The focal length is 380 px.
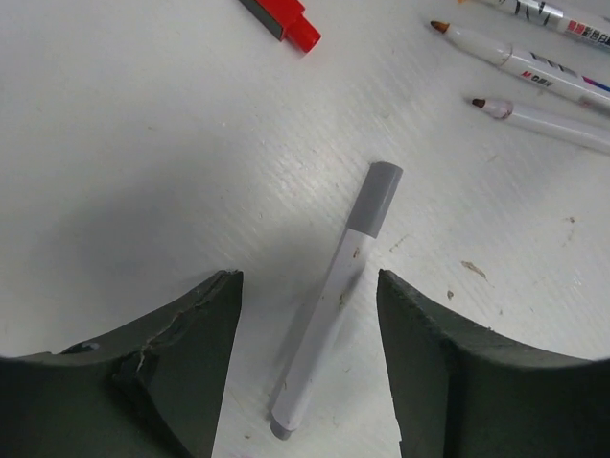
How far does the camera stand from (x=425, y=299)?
11.0 cm

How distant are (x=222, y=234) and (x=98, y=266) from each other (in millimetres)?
48

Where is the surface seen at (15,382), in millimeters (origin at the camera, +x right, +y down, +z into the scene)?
(-33, 17, 42)

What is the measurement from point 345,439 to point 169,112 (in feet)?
0.52

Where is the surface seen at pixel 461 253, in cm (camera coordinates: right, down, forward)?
(7.2, 1.1, 17.2)

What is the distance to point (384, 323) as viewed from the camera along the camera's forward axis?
130 mm

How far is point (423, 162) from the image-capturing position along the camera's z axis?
16.4 cm

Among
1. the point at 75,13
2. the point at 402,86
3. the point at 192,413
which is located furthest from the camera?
the point at 402,86

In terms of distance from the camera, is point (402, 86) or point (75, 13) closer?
point (75, 13)

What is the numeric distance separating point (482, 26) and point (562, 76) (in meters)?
0.04

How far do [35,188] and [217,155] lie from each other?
66 millimetres

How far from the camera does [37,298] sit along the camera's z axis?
0.14m

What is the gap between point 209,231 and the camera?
0.15m

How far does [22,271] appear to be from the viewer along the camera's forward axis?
13.7cm

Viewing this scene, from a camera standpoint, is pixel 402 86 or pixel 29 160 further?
pixel 402 86

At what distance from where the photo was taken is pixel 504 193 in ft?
0.57

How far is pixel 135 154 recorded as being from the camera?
0.462ft

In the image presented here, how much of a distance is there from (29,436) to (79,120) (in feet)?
0.40

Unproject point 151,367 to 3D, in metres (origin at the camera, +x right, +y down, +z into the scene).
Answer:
(-0.028, 0.026, 0.069)

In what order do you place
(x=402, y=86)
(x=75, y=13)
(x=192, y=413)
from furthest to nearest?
(x=402, y=86)
(x=75, y=13)
(x=192, y=413)

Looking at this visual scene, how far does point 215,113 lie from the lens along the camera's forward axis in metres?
0.14

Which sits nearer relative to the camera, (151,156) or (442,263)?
(151,156)

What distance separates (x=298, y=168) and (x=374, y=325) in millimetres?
77
